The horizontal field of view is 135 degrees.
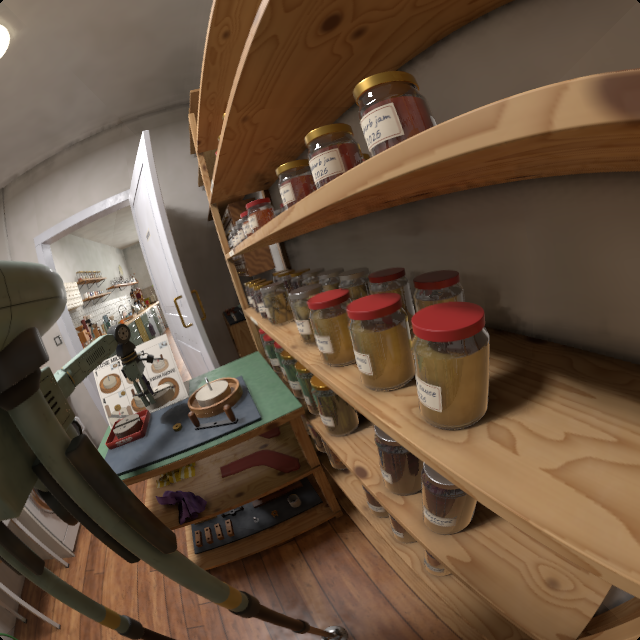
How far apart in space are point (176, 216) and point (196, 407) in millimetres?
1888

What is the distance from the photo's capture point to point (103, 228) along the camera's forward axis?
417.1cm

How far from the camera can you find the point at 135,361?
74.4 centimetres

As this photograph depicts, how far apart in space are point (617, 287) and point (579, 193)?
137 mm

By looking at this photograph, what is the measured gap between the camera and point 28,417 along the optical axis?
121 mm

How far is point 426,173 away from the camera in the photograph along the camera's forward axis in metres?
0.155

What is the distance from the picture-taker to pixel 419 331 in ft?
0.835

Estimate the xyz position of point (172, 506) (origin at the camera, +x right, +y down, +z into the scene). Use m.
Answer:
(-0.616, 0.778, 0.827)

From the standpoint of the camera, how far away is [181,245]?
83.07 inches

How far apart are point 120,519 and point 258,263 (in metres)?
1.515

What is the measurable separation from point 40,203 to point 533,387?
10.837 feet

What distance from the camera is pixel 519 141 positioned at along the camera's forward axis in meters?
0.079

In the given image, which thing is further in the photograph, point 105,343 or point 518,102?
point 105,343

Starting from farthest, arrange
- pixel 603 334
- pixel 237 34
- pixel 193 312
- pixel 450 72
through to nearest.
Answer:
pixel 193 312 > pixel 237 34 > pixel 450 72 > pixel 603 334

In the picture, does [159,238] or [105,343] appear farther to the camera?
[159,238]

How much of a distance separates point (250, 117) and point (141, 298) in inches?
338.74

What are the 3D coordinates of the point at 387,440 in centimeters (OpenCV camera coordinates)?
(11.5, 20.5, 42.1)

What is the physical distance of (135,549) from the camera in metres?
0.171

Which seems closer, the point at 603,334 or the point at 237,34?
the point at 603,334

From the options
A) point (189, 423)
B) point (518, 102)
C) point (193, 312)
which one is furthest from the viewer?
point (193, 312)

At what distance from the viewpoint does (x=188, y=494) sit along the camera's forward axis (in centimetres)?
86.1

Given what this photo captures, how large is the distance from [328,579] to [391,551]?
305mm

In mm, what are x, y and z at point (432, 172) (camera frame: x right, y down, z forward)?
(76, -100, 154)
